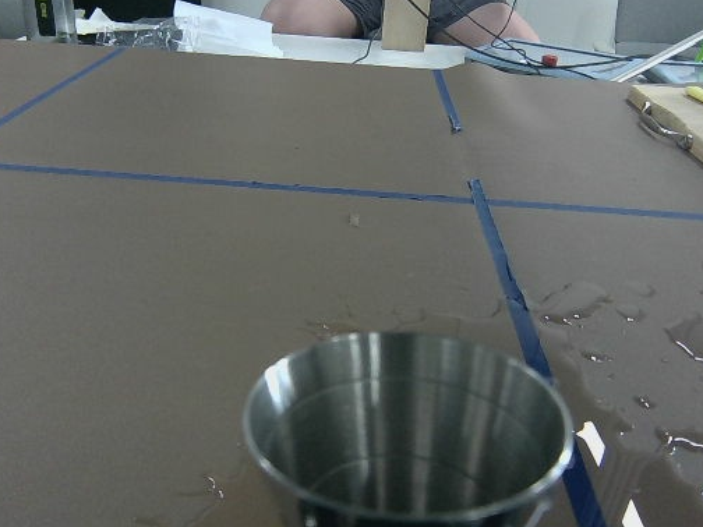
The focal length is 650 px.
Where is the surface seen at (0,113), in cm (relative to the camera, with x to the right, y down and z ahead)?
(-31.9, -13.6, 57.8)

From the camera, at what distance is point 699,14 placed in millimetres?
2177

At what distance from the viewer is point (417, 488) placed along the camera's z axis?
243mm

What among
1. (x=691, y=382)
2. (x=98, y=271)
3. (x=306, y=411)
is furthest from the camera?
(x=98, y=271)

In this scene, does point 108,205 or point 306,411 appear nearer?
point 306,411

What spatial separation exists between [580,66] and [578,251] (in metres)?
0.898

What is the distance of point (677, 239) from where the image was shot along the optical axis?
0.439m

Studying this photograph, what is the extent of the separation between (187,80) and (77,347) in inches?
18.87

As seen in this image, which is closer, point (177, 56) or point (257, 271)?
point (257, 271)

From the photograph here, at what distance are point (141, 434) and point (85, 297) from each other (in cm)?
10.9

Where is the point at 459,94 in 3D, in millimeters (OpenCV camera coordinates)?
(121, -190, 724)

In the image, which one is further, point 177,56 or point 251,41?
point 251,41

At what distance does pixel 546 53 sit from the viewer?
127.7 centimetres

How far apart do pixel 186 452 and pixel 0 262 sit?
0.187m

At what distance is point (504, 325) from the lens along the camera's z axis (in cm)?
33.9

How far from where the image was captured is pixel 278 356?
30.6 cm

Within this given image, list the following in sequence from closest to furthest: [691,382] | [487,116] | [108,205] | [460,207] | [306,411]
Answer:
[306,411] → [691,382] → [108,205] → [460,207] → [487,116]

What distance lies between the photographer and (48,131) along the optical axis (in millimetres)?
547

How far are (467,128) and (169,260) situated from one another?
1.143ft

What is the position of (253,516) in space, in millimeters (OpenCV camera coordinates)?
(-34, 89, 229)

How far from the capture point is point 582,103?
71.8 centimetres

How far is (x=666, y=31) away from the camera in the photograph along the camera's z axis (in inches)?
87.29

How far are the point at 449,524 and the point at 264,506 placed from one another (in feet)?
0.290
